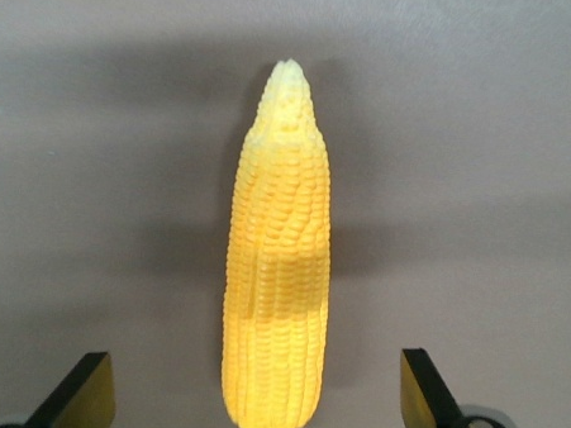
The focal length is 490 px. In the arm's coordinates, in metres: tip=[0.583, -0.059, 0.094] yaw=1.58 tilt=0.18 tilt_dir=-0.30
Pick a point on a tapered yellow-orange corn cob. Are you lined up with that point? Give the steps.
Tapered yellow-orange corn cob: at (277, 267)
Where the gripper would land: (271, 279)
Offset right in the picture ≈ 0.003 m
Offset up in the picture ≈ 0.005 m
Picture right, in the arm's axes = (cos(yaw), sin(yaw)) = (cos(1.58), sin(1.58)) = (-0.009, 1.000)
Picture up, in the arm's axes = (-sin(yaw), cos(yaw)) = (-1.000, -0.009)
Move = offset right · picture right + offset up · picture up = 0.003 · (-0.009, 1.000) + 0.005 · (-1.000, -0.009) = (-0.005, 0.003) m
Goal = tip + move = (0.583, -0.059) + (-0.005, 0.003) = (0.578, -0.056) m
Length of the move = √((-0.005)² + 0.003²) = 0.006 m
Lined up (within 0.02 m)? 0.006 < 0.02, so yes
